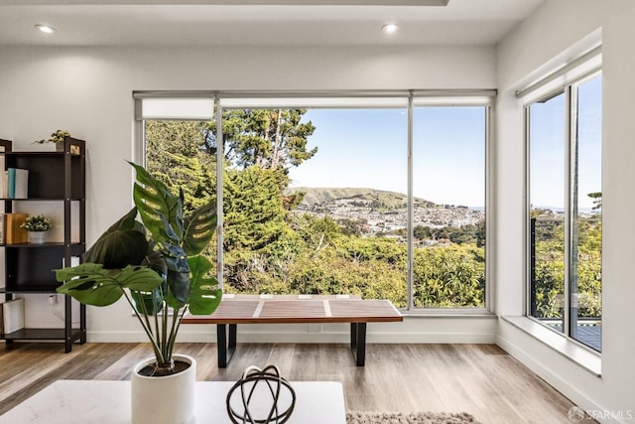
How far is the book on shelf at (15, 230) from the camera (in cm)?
375.7
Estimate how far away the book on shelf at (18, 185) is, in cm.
375.6
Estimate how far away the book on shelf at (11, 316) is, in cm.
387.9
